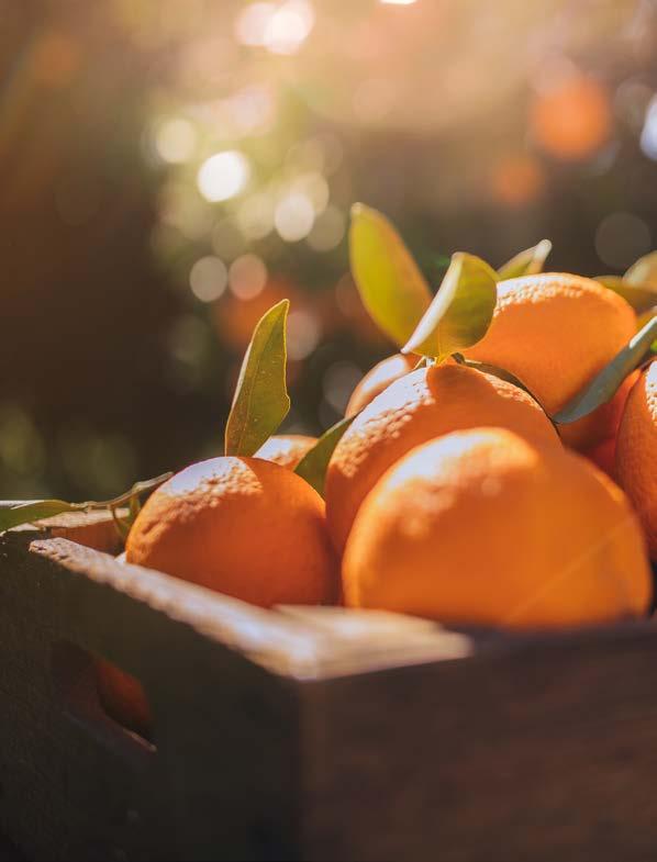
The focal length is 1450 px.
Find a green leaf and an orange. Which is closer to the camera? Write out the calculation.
Green leaf: at (260, 385), depth ≈ 49.2 cm
Orange: at (497, 538), depth ≈ 37.8 cm
Comparison: 37.8 < 49.2
Answer: orange
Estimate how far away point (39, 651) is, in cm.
46.4
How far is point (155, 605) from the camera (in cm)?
39.1
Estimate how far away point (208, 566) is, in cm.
43.6
